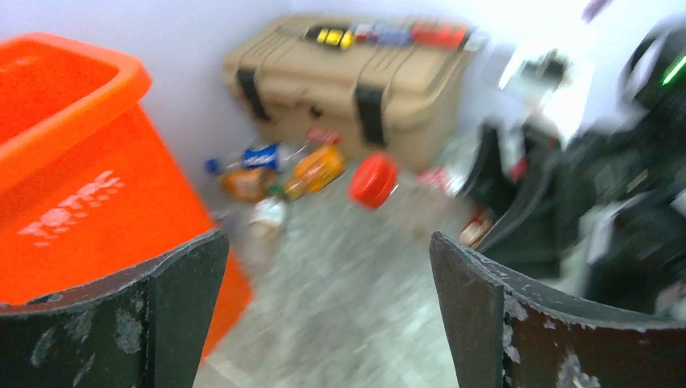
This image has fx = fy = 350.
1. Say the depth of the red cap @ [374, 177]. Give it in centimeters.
24.9 centimeters
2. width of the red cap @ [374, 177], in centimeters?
3.1 centimeters
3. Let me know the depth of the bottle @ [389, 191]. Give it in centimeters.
25.5 centimeters
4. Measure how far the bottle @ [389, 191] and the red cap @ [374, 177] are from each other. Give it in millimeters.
16 millimeters
